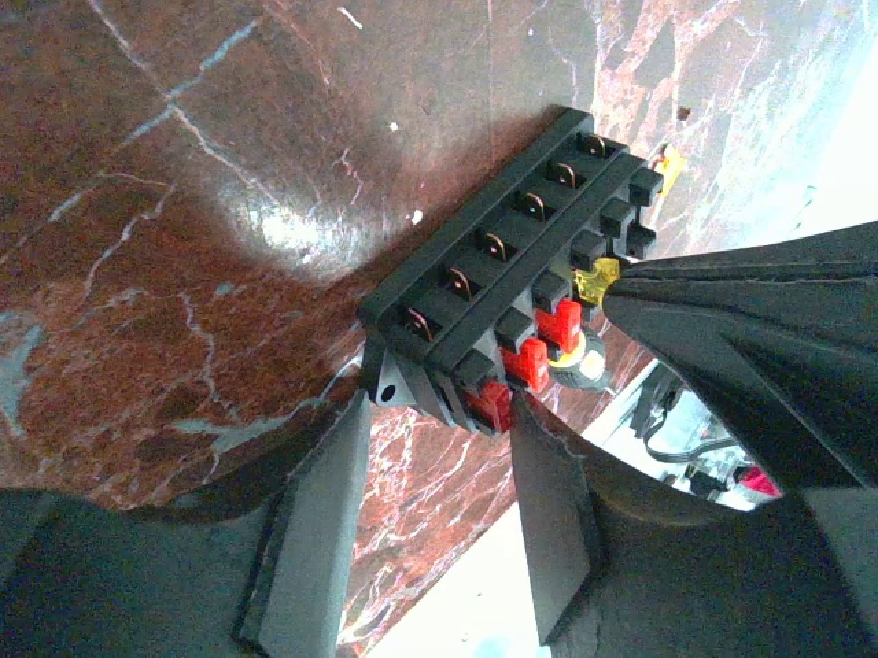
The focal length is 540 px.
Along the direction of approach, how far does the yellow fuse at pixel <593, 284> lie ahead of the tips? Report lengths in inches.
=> 0.9 in
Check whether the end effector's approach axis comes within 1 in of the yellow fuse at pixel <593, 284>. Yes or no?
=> No
